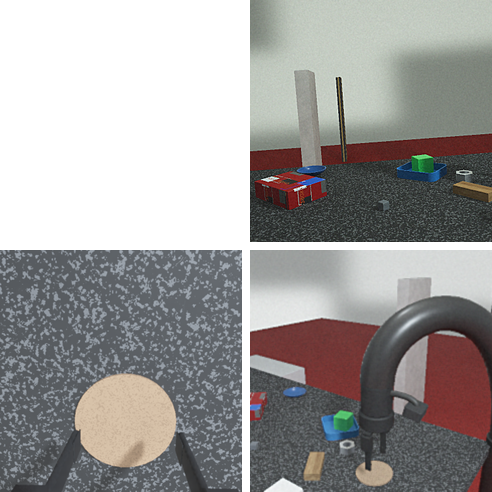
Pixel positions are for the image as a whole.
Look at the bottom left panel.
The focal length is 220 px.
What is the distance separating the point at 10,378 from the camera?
0.20m

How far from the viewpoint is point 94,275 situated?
17.3cm

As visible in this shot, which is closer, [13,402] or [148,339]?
[148,339]

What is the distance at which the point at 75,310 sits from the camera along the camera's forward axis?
180 millimetres

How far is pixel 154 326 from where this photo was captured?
0.590ft

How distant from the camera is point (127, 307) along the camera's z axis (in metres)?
0.18

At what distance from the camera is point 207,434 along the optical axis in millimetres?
201

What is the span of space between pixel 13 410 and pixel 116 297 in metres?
0.14

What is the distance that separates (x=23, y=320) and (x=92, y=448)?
12.6cm

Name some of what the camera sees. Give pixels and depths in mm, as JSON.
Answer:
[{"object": "coaster", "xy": [125, 420], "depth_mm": 197}]

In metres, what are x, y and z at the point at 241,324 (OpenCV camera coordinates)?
(0.099, -0.038, 0.176)

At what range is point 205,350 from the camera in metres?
0.18

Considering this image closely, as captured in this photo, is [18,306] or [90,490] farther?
[90,490]

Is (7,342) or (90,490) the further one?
(90,490)

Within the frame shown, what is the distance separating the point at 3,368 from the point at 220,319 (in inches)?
7.36

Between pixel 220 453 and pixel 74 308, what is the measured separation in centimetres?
18.5

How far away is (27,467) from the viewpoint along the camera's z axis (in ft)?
0.72

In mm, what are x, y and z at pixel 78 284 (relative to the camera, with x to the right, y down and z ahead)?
(-33, -68, 175)
